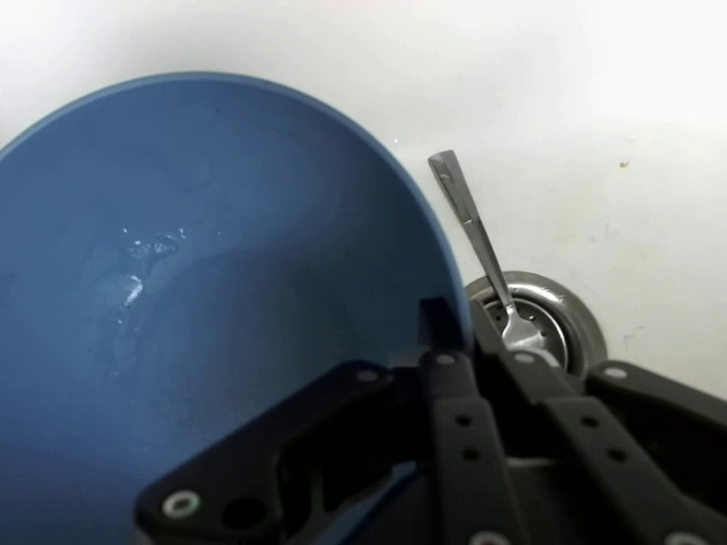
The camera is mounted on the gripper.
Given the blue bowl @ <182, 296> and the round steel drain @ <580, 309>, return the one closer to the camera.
The blue bowl.
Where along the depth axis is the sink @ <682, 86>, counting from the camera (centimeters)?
About 42.0 centimeters.
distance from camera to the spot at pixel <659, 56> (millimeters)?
About 408 millimeters.
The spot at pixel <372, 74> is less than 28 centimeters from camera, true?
Nope.
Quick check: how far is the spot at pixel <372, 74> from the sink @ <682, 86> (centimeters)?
About 23.5 centimeters.
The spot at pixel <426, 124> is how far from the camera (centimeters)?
About 40.1 centimeters.
